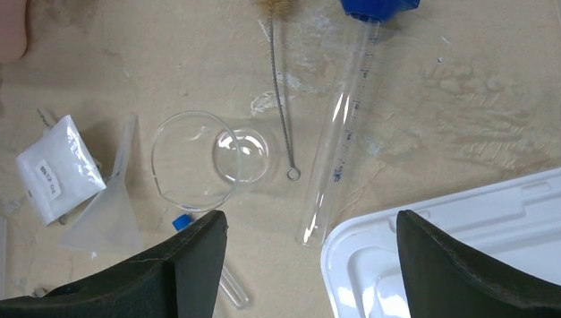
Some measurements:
Need the closer of the point at (x=53, y=285) and the point at (x=329, y=30) to the camera.
=> point at (x=329, y=30)
what is distance of the point at (x=296, y=50) to the camera
Use cm.
=> 27.5
Work out how far the point at (x=545, y=192) is from the camera's viewpoint. Use cm.
=> 22.3
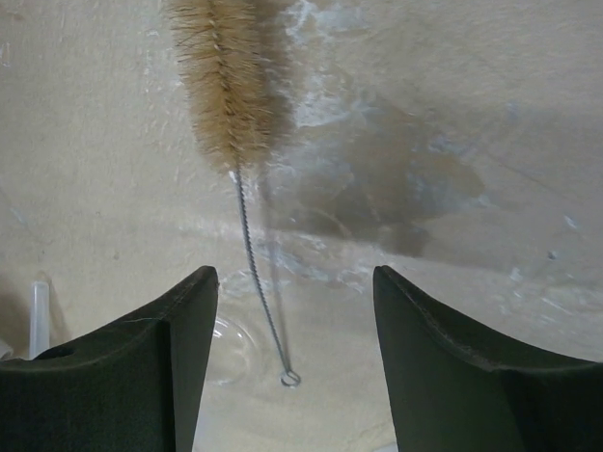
Need the closer of the point at (x=65, y=120) and the point at (x=453, y=345) to the camera.
=> point at (x=453, y=345)
what is distance of the point at (x=528, y=279) to the camera
Use cm.
=> 15.4
Work out how far the point at (x=50, y=225) is from the camera's viewpoint. Use cm.
=> 19.6
